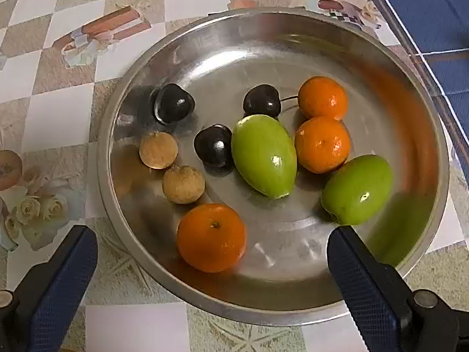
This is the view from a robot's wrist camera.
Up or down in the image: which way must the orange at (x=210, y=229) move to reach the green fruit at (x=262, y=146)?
up
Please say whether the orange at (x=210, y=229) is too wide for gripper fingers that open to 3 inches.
No
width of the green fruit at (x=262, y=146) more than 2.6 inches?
No
